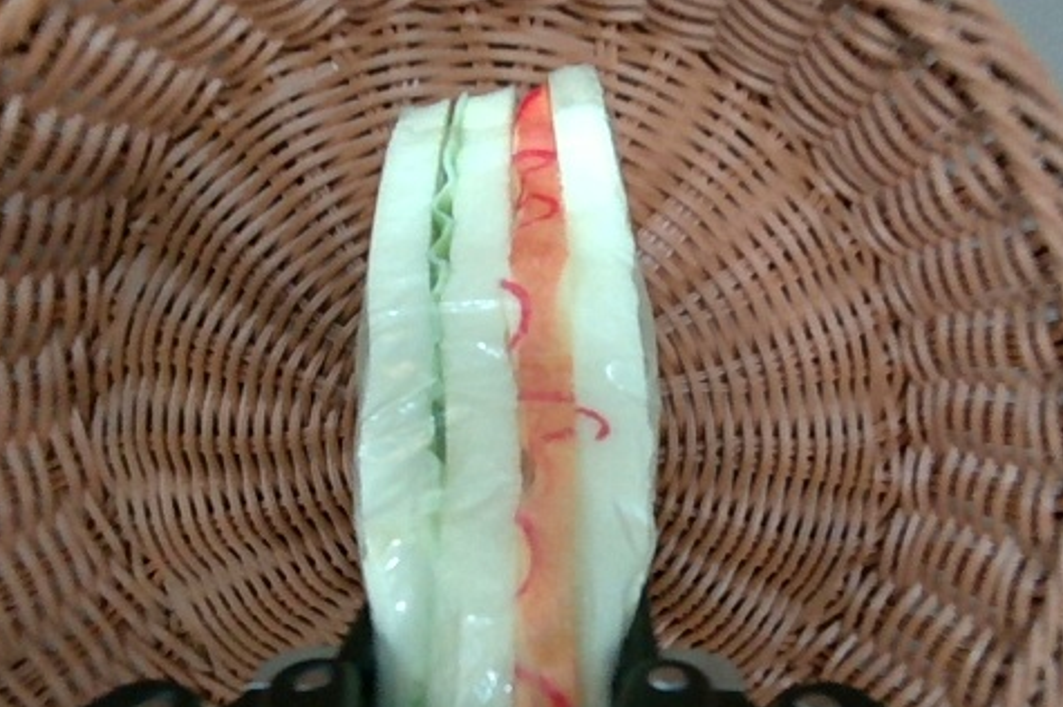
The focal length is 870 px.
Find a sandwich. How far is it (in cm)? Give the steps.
Location: (511, 457)
Edges: (358, 458), (655, 467)
Size in pixels = sqrt((655 - 358)**2 + (467 - 458)**2) = 297 px
Real size ~ 4.8 cm
Depth = focal length * real size / size in pixels = 870 * 4.8 / 297 = 14.1 cm
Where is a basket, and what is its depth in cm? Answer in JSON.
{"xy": [130, 345], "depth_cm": 23.0}
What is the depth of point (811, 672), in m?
0.244
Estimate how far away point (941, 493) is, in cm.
22.5
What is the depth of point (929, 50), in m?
0.175
